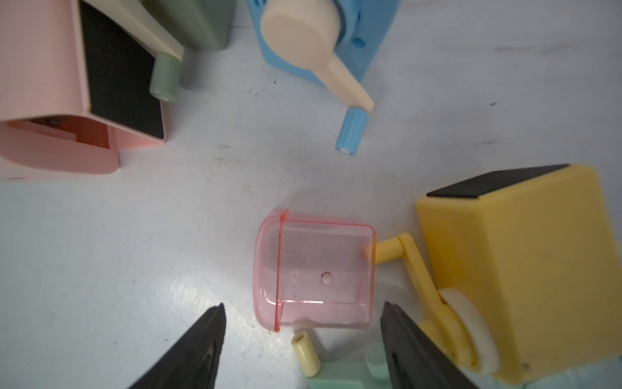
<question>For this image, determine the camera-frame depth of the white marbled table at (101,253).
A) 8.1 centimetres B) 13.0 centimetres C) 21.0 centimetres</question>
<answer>B)</answer>
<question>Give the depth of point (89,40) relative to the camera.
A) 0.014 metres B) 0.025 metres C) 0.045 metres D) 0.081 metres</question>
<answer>D)</answer>
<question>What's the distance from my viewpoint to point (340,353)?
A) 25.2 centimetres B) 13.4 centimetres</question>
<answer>B)</answer>
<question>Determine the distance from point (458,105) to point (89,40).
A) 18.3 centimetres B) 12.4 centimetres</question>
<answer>A)</answer>
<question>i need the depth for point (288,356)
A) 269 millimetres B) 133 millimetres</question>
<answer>B)</answer>
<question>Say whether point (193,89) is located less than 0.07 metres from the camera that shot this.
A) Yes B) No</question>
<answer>B)</answer>
